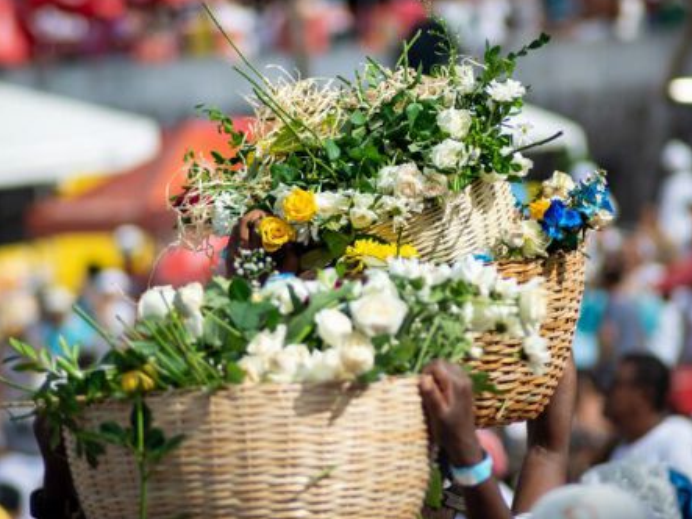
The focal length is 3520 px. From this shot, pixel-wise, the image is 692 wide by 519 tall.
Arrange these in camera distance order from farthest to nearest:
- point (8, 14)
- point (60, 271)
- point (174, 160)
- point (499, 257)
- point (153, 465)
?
1. point (8, 14)
2. point (60, 271)
3. point (174, 160)
4. point (499, 257)
5. point (153, 465)

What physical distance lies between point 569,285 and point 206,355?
1.33m

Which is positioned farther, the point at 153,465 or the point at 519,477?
the point at 519,477

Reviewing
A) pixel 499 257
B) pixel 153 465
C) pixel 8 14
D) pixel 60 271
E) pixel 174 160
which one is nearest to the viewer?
pixel 153 465

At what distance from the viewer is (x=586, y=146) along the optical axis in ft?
136

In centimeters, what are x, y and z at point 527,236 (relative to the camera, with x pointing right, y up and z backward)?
(40, 5, -768)

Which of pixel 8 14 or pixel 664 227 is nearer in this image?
pixel 664 227

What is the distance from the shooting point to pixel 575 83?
42.4 meters

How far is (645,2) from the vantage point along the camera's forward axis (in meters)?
42.8

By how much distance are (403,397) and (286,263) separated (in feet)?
4.30

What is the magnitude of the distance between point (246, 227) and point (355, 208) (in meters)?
0.33

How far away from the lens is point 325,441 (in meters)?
6.45

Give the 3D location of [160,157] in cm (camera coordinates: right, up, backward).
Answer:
(-180, 99, -3416)

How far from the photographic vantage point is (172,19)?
49362 millimetres

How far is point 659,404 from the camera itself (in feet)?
49.4

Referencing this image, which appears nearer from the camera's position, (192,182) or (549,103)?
(192,182)

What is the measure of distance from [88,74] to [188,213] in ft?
123

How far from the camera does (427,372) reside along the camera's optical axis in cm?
667

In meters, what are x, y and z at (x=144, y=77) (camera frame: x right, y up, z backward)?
(-2.56, 2.31, -44.64)

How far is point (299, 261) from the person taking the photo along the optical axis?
7894 millimetres

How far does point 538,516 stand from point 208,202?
2026mm

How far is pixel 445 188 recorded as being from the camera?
303 inches

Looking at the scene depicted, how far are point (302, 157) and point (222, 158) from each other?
210mm
